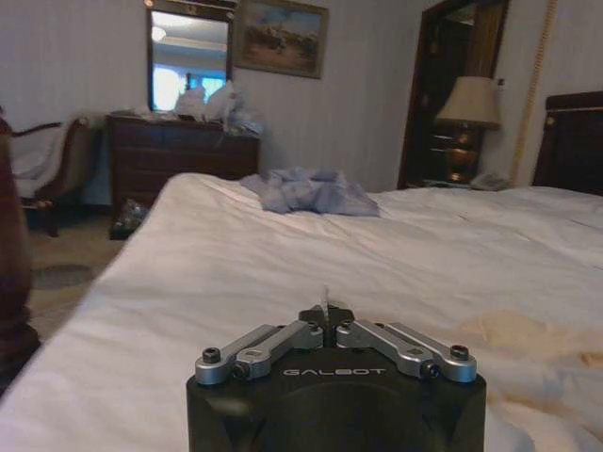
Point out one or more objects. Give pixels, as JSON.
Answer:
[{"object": "clothes", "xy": [537, 331]}]

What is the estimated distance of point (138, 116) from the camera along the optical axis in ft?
9.473

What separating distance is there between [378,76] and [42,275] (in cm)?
327.7

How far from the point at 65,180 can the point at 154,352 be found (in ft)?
9.037

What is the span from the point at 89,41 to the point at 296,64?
5.736ft

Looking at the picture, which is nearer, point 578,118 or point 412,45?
point 578,118

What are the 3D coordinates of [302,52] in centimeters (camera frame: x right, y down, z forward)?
(-0.4, -167.6, 345.8)

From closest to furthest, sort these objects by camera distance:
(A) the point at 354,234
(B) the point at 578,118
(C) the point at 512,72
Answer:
(A) the point at 354,234 → (B) the point at 578,118 → (C) the point at 512,72

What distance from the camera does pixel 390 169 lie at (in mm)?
3988

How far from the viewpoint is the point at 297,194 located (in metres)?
1.143

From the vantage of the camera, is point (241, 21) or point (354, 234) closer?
point (354, 234)

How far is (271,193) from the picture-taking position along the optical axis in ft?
3.710

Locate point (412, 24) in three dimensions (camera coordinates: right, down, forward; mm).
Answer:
(1075, -2039, 3638)

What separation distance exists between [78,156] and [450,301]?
2.923 m

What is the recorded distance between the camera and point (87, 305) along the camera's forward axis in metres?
0.479

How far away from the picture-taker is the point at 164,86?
10.526ft

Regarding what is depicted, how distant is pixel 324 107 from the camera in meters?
3.651

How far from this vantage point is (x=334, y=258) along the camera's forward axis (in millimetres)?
728
